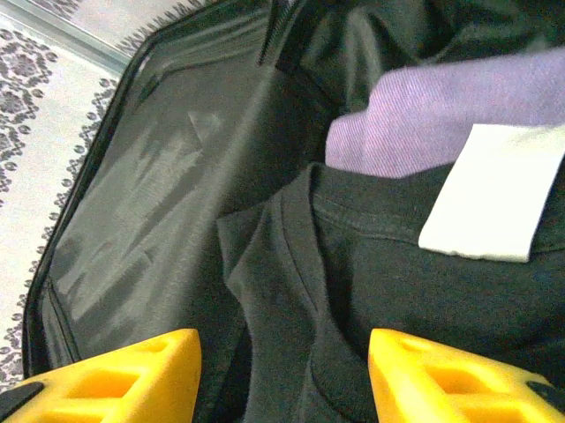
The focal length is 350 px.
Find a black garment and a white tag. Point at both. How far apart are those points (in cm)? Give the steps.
Black garment: pixel (425, 299), depth ≈ 10.8 cm
White tag: pixel (495, 194), depth ≈ 10.3 cm
Difference across the image ≈ 3.8 cm
Depth difference = 10.8 - 10.3 = 0.5 cm
Total distance = sqrt(difference across the image^2 + depth difference^2) = sqrt(3.8^2 + 0.5^2) = 3.8 cm
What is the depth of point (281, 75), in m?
0.19
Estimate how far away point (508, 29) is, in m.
0.15
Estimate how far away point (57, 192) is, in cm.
56.8
